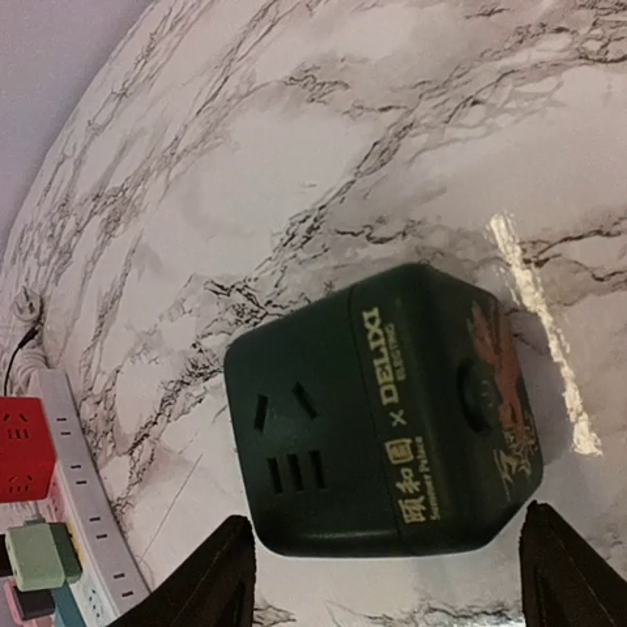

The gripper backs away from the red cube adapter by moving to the right.
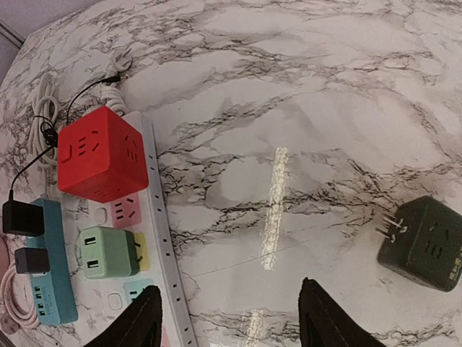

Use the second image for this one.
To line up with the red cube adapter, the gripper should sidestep left.
